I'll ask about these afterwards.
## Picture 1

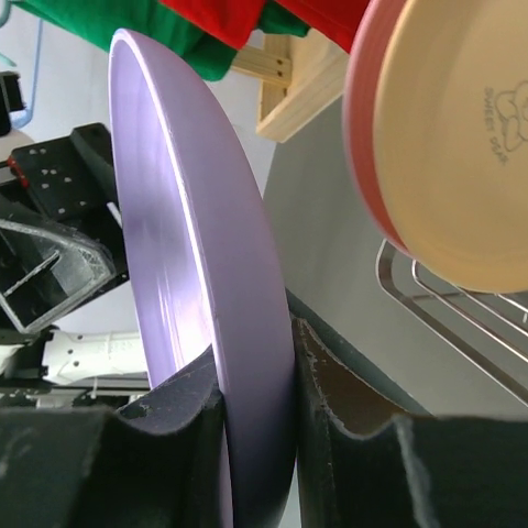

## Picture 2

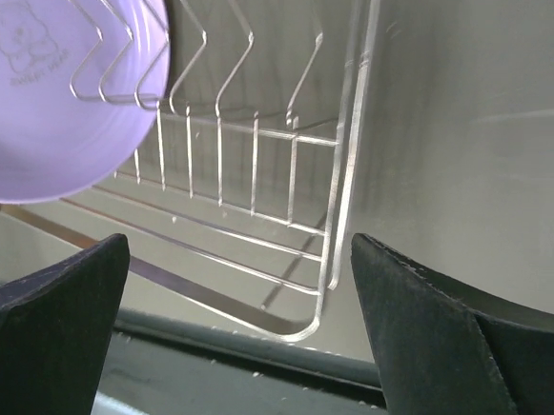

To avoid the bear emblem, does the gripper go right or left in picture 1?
Left.

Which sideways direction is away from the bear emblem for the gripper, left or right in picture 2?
Right.

